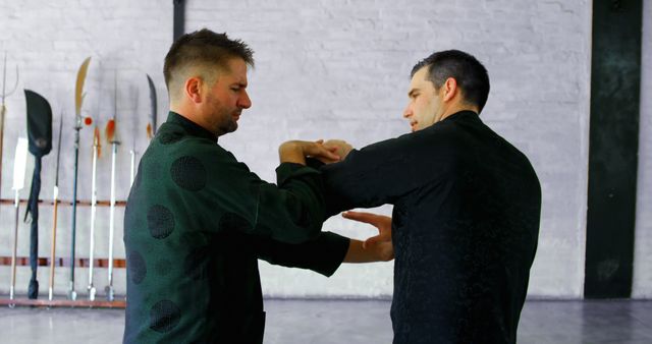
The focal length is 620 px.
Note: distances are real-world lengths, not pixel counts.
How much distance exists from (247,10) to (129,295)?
13.9 ft

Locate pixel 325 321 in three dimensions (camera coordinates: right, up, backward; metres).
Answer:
(0.00, -1.10, -4.58)

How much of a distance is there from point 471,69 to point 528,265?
53cm

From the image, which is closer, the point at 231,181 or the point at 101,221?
the point at 231,181

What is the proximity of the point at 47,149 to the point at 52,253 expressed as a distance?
0.82m

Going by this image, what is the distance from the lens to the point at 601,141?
536 cm

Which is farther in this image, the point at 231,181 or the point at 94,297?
the point at 94,297

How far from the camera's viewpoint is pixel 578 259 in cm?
540

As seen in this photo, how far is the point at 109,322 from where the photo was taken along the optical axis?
4.45 metres

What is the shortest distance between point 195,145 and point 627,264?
504cm

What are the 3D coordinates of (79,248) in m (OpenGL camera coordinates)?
(-2.09, -0.65, -5.29)

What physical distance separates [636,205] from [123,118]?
4485 millimetres

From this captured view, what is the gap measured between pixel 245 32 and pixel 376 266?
2.29 meters

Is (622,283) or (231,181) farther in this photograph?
(622,283)

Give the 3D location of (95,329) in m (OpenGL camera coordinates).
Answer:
(-1.57, -1.07, -4.25)

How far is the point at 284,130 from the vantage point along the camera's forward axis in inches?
210

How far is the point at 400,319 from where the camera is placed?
1468mm

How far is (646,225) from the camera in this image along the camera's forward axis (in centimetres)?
543

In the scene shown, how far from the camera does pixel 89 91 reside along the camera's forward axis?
5301 mm

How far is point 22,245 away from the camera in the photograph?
5324 millimetres

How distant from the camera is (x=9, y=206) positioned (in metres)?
5.32
